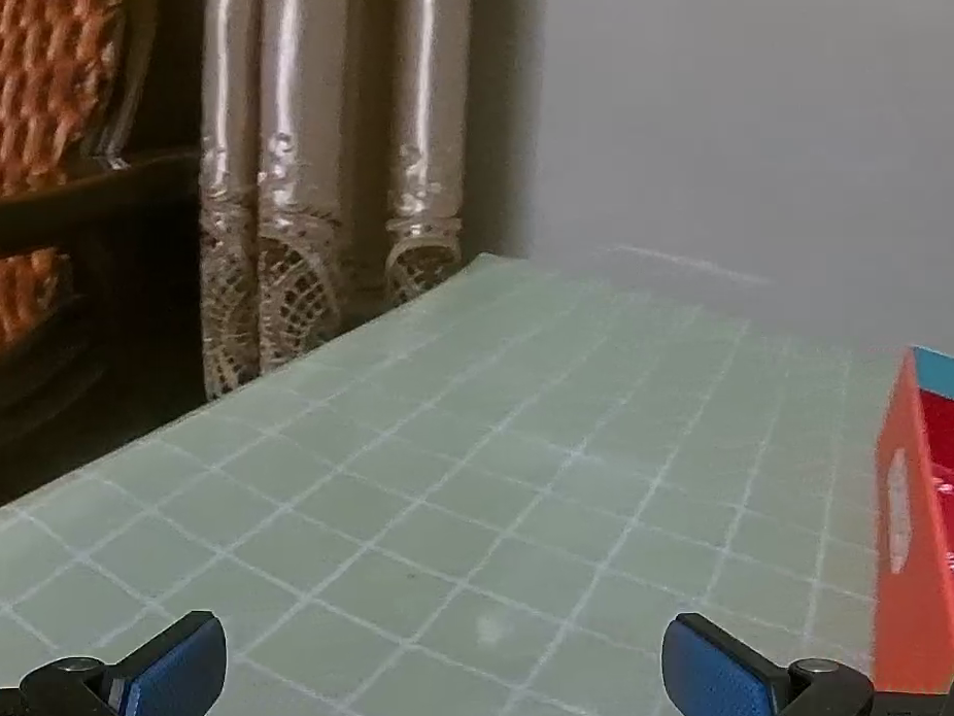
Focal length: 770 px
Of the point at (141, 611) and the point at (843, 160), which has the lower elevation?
The one that's lower is the point at (141, 611).
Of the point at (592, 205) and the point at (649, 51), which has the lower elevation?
Of the point at (592, 205) and the point at (649, 51), the point at (592, 205) is lower.
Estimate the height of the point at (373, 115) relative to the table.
Measured up from the table, the point at (373, 115) is at 102mm.
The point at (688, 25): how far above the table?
Measured up from the table, the point at (688, 25) is at 201mm.
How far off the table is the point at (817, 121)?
Relative to the table, the height of the point at (817, 121) is 147mm.
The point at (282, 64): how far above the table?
The point at (282, 64) is 143mm above the table.
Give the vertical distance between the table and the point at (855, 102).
Measured up from the table, the point at (855, 102) is at 168mm.
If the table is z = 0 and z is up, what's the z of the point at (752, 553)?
Relative to the table, the height of the point at (752, 553) is 0mm.
